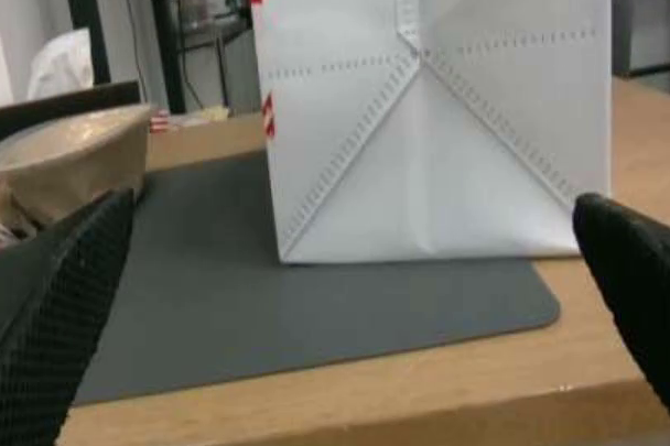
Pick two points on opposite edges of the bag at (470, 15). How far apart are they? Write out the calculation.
Real size ≈ 18.9 cm
Edges: (254, 24), (610, 10)
Size in the image = √((610 − 254)² + (24 − 10)²) = 356 px
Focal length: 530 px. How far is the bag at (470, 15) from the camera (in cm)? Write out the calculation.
Depth = focal length × real size / size in the image = 530 × 18.9 / 356 = 28.1 cm
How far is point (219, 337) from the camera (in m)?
0.276
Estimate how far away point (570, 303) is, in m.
0.254
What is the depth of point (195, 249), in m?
0.383
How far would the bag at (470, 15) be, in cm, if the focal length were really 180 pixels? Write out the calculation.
Depth = focal length × real size / size in the image = 180 × 18.9 / 356 = 9.6 cm
